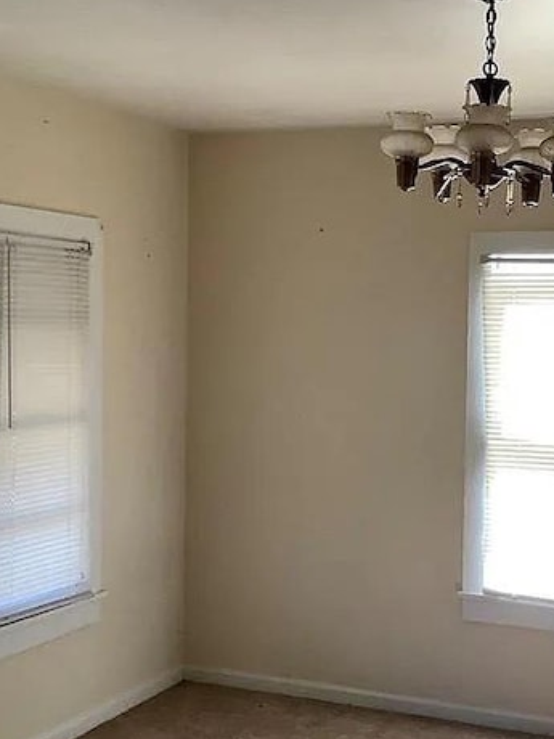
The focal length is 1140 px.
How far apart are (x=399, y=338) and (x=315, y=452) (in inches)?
25.1

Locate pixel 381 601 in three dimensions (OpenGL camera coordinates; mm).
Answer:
(454, -1008, -4898)

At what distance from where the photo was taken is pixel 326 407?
4.97 meters

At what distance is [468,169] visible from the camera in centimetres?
256

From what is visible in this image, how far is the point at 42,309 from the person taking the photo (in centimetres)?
428

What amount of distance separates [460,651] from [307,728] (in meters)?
0.71

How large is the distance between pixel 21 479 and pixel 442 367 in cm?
175

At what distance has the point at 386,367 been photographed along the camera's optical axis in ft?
15.9

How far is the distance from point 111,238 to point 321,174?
0.96m

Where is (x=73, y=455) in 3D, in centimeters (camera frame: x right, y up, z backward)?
(-79, -34, -449)

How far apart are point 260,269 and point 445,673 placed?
1936 millimetres

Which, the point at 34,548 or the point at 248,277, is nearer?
the point at 34,548

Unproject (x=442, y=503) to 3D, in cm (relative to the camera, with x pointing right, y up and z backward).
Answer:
(70, -57, -475)

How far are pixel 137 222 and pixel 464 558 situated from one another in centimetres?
197

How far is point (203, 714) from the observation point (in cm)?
484

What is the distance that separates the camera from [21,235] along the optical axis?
163 inches

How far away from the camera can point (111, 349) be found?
15.5 ft

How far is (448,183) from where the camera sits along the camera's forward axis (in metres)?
2.84

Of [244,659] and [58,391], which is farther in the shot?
[244,659]

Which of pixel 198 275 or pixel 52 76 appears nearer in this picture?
pixel 52 76

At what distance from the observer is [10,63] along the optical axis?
3.85 metres
